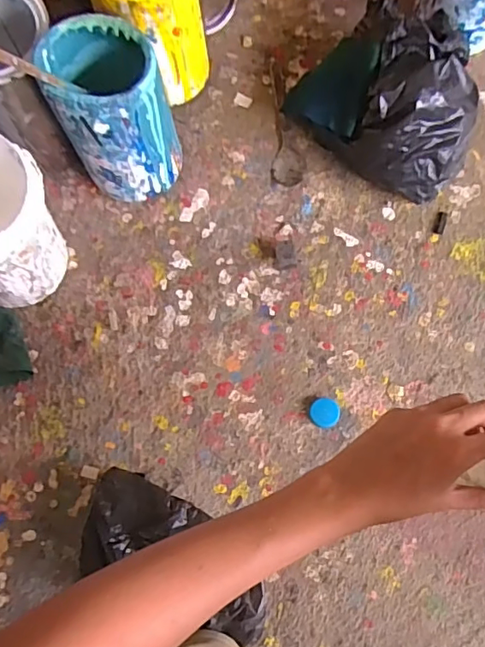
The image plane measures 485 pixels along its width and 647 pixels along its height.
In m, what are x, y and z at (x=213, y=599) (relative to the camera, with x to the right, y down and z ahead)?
(-0.017, 0.150, 0.265)

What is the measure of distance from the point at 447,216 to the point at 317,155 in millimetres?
162

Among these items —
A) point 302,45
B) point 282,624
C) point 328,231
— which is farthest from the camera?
point 302,45

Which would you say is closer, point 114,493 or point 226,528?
point 226,528

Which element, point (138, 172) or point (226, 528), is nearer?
point (226, 528)

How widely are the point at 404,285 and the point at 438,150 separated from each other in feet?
0.447

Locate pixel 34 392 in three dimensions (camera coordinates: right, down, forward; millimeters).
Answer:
(-214, 77, 570)

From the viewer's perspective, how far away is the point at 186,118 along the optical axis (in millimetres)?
676

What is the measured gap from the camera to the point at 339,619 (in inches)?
18.24

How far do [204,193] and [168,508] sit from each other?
0.352 meters

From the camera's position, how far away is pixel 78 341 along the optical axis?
1.930ft

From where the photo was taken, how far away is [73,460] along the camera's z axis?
53.9cm

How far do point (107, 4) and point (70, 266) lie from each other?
24.3 centimetres

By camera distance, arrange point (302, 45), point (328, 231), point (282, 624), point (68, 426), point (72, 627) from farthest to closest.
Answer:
point (302, 45) > point (328, 231) > point (68, 426) > point (282, 624) > point (72, 627)

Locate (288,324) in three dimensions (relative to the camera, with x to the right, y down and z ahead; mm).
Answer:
(51, 6, 579)

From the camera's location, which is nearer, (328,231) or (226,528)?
(226,528)

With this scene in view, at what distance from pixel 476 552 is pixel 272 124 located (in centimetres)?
52.6

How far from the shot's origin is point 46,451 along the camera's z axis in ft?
1.788

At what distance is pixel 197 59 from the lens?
648mm

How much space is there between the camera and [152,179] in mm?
610

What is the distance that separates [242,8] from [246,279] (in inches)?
13.54

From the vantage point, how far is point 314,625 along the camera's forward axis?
46.3 cm

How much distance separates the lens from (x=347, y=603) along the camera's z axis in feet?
1.535
